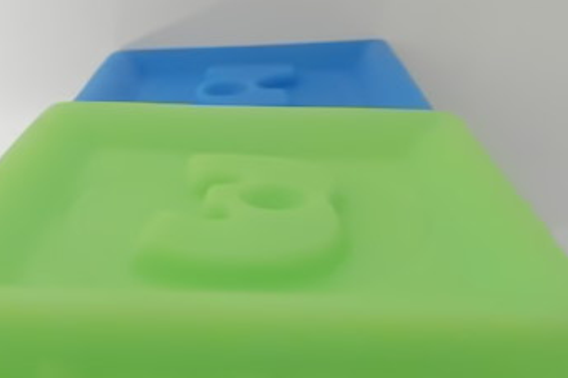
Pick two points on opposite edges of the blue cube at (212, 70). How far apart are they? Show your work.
Physical span ≈ 5.4 cm
Opposite edges: (99, 68), (409, 75)
Span in pixels = √((409 − 99)² + (75 − 68)²) = 310 px
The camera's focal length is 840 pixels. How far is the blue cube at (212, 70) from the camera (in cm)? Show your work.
Depth = focal length × physical span ÷ span in pixels = 840 × 5.4 ÷ 310 = 14.6 cm
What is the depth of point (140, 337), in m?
0.066
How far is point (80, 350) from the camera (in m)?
0.066
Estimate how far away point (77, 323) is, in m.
0.066
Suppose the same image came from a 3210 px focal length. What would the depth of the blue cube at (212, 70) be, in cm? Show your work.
Depth = focal length × physical span ÷ span in pixels = 3210 × 5.4 ÷ 310 = 55.9 cm
